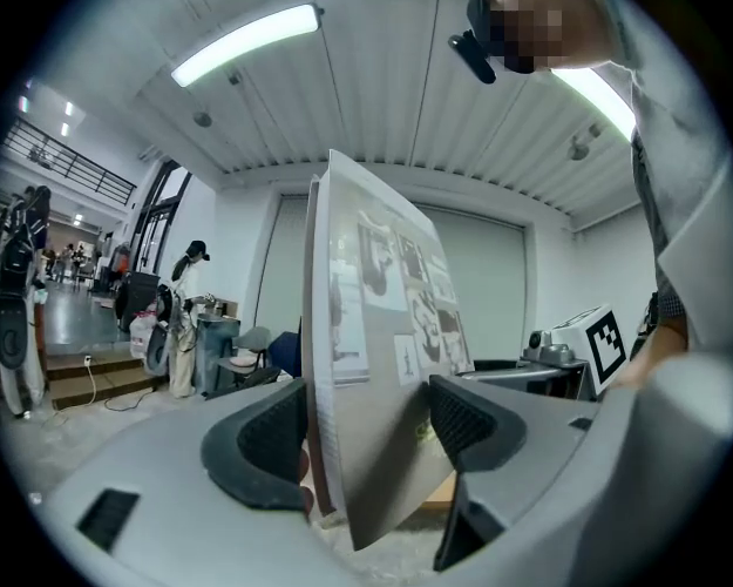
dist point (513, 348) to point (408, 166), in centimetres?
About 248.6 centimetres
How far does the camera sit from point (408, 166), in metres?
About 1.753 metres
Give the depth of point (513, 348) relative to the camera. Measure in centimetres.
About 174.6 centimetres
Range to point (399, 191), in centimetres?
About 186.1 centimetres
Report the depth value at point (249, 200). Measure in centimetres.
About 197.6 centimetres
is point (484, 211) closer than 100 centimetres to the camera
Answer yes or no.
No
